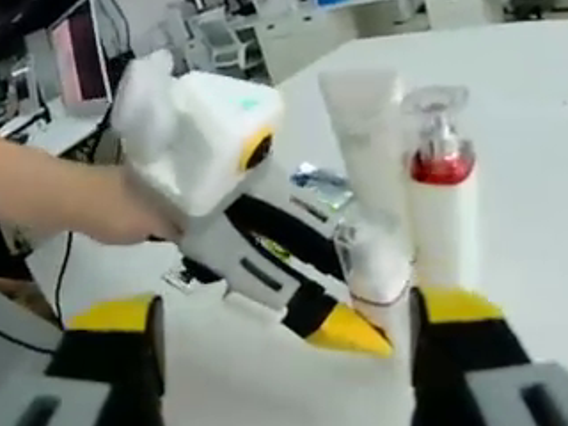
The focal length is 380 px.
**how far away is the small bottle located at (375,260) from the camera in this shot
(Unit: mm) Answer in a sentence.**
From the viewpoint of this photo, the small bottle located at (375,260) is 169 mm away.

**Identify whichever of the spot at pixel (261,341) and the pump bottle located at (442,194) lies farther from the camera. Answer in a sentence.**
Of the spot at pixel (261,341) and the pump bottle located at (442,194), the one sitting further away is the spot at pixel (261,341).

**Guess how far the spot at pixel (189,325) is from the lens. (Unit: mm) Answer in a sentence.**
Measured from the camera, the spot at pixel (189,325) is 342 mm away.

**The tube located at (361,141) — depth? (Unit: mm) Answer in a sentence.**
The depth of the tube located at (361,141) is 235 mm.

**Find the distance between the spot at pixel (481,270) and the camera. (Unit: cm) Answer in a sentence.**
The spot at pixel (481,270) is at a depth of 28.1 cm.

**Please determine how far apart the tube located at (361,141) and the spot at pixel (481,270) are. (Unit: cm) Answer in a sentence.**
The direct distance between the tube located at (361,141) and the spot at pixel (481,270) works out to 16.0 cm.

